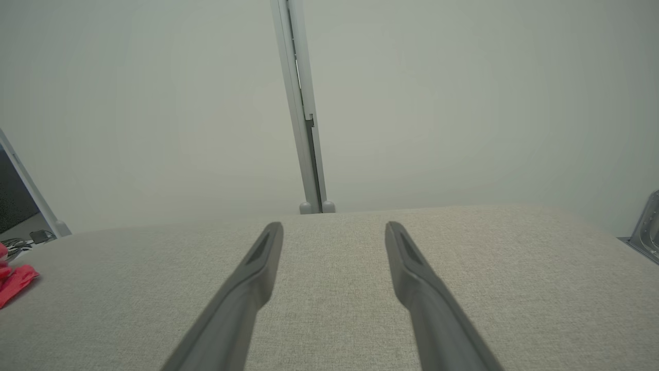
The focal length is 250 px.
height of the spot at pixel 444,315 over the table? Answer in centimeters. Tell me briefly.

Measured up from the table, the spot at pixel 444,315 is at 15.2 centimeters.

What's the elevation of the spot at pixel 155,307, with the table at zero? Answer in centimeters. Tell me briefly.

Measured up from the table, the spot at pixel 155,307 is at 0.0 centimeters.

